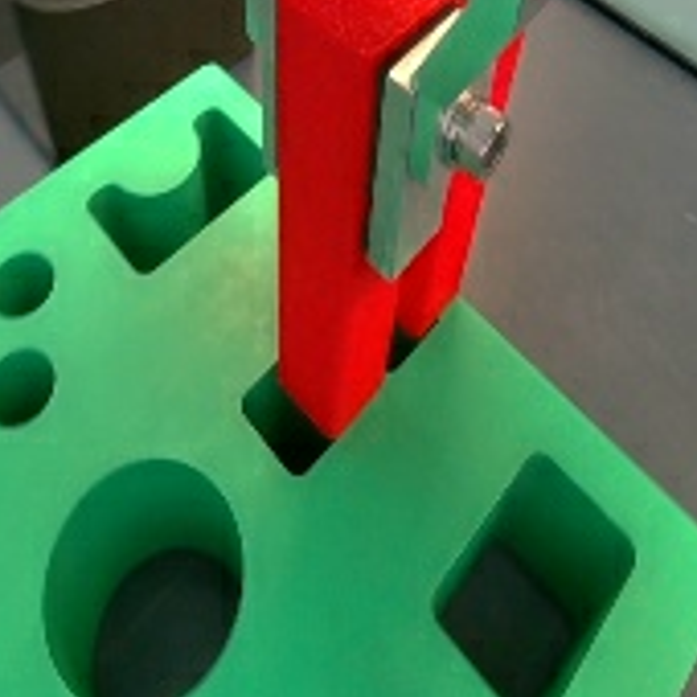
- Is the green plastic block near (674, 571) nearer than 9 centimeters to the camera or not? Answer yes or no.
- no
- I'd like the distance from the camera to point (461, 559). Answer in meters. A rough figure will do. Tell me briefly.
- Measured from the camera, point (461, 559) is 0.18 meters away.
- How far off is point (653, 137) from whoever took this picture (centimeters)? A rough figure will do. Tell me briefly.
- Point (653, 137) lies at roughly 34 centimeters from the camera.
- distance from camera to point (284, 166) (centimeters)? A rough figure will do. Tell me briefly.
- The distance between the lens and point (284, 166) is 14 centimeters.
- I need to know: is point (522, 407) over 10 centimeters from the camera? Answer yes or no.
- yes
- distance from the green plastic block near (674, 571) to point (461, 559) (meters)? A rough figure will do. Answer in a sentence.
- The vector from the green plastic block near (674, 571) to point (461, 559) has a length of 0.06 meters.
